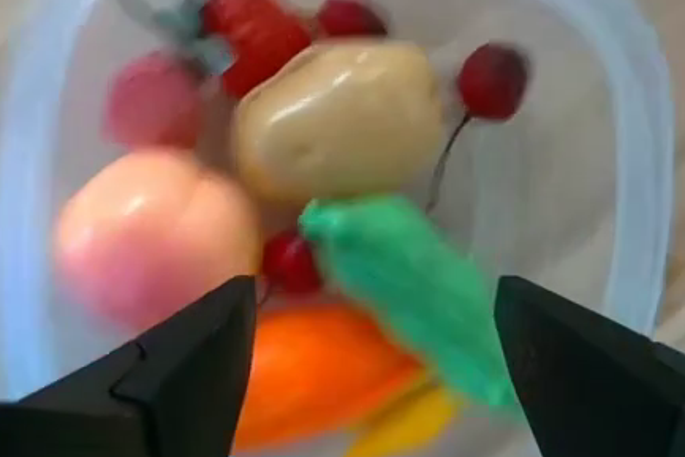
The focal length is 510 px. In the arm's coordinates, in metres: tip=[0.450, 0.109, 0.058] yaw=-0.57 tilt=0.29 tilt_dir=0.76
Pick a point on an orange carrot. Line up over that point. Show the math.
Orange carrot: at (307, 389)
Where the gripper would land: (374, 282)
Gap right in the picture ≈ -0.017 m
Gap up in the picture ≈ -0.030 m
Picture right, in the arm's axes = (cos(yaw), sin(yaw)) = (cos(-0.57), sin(-0.57)) = (0.842, -0.540)
Picture up, in the arm's axes = (-sin(yaw), cos(yaw)) = (0.540, 0.842)
Move = gap right × picture right + gap up × picture up = -0.017 × (0.842, -0.540) + (-0.030) × (0.540, 0.842) = (-0.031, -0.016) m
New position = tip + move = (0.450, 0.109) + (-0.031, -0.016) = (0.419, 0.093) m
Distance to move = √((-0.031)² + (-0.016)²) = 0.035 m
Lined up to begin with (within 0.02 m)? 0.035 ≥ 0.02, so no
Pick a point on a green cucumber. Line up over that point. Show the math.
Green cucumber: at (416, 296)
Where the gripper would land: (374, 282)
Gap right in the picture ≈ 0.012 m
Gap up in the picture ≈ -0.003 m
Picture right, in the arm's axes = (cos(yaw), sin(yaw)) = (cos(-0.57), sin(-0.57)) = (0.842, -0.540)
Picture up, in the arm's axes = (-sin(yaw), cos(yaw)) = (0.540, 0.842)
Move = gap right × picture right + gap up × picture up = 0.012 × (0.842, -0.540) + (-0.003) × (0.540, 0.842) = (0.008, -0.009) m
New position = tip + move = (0.450, 0.109) + (0.008, -0.009) = (0.458, 0.100) m
Distance to move = √(0.008² + (-0.009)²) = 0.012 m
Lined up to begin with (within 0.02 m)? 0.012 < 0.02, so yes
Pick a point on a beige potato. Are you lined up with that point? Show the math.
Beige potato: at (334, 120)
Where the gripper would land: (374, 282)
Gap right in the picture ≈ -0.009 m
Gap up in the picture ≈ 0.042 m
Picture right, in the arm's axes = (cos(yaw), sin(yaw)) = (cos(-0.57), sin(-0.57)) = (0.842, -0.540)
Picture up, in the arm's axes = (-sin(yaw), cos(yaw)) = (0.540, 0.842)
Move = gap right × picture right + gap up × picture up = -0.009 × (0.842, -0.540) + 0.042 × (0.540, 0.842) = (0.015, 0.040) m
New position = tip + move = (0.450, 0.109) + (0.015, 0.040) = (0.465, 0.149) m
Distance to move = √(0.015² + 0.040²) = 0.043 m
Lined up (within 0.02 m)? 0.043 ≥ 0.02, so no
